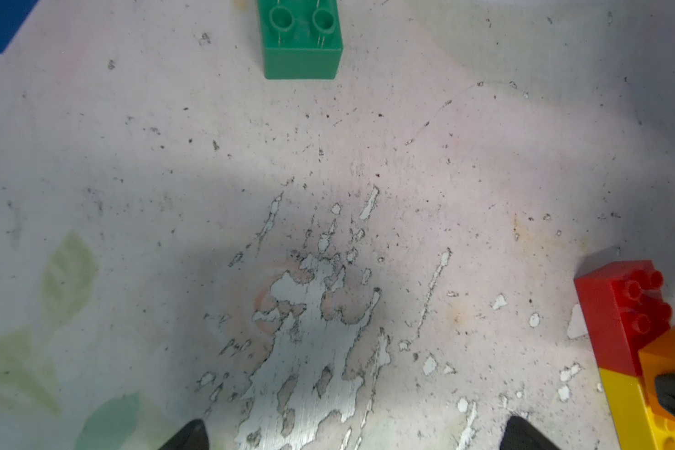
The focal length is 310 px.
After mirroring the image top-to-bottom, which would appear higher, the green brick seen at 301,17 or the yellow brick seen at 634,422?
the yellow brick
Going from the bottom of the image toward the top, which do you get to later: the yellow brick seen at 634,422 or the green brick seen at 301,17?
the green brick
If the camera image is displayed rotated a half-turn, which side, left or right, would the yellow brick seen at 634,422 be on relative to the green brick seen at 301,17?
left
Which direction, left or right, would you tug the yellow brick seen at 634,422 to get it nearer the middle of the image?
left
